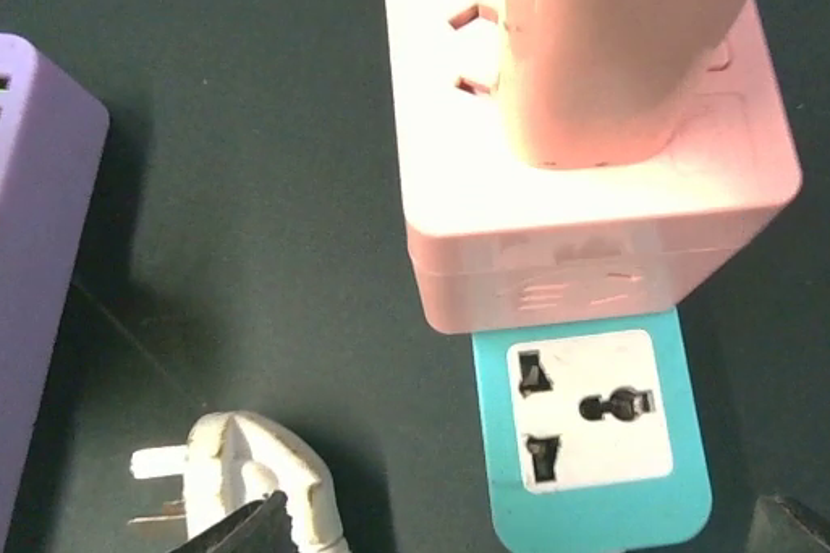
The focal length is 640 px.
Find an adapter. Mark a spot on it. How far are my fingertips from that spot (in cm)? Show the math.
Where the fingertips would meet: at (523, 532), depth: about 9.6 cm
Adapter: at (592, 435), depth: about 14.0 cm
Forward = object depth - fingertip depth = 14.0 - 9.6 = 4.4 cm
Right of the fingertips: about 1.7 cm
Down from the fingertips: about -0.6 cm
Straight-line distance = sqrt(forward^2 + right^2 + down^2) = sqrt(4.4^2 + 1.7^2 + (-0.6)^2) = 4.8 cm
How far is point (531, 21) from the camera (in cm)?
6.5
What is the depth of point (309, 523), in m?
0.14
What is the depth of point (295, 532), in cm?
14.2
